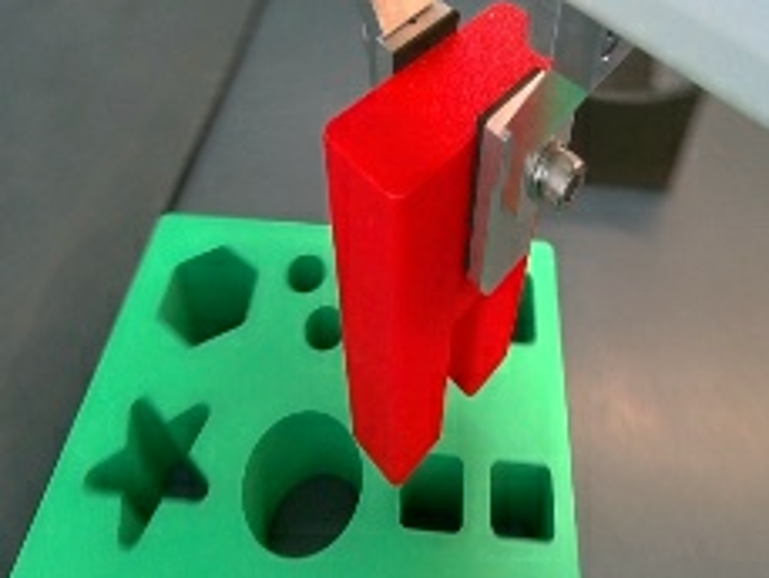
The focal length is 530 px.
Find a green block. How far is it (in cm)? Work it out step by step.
Pixel: (213, 539)
Edge pixels: (52, 482), (569, 482)
Apparent span = 569 - 52 = 517 px
Physical span: about 23.0 cm
Depth = focal length * physical span / apparent span = 530 * 23.0 / 517 = 23.6 cm
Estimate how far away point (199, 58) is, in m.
0.477
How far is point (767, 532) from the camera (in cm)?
27.3
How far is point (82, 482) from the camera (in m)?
0.232
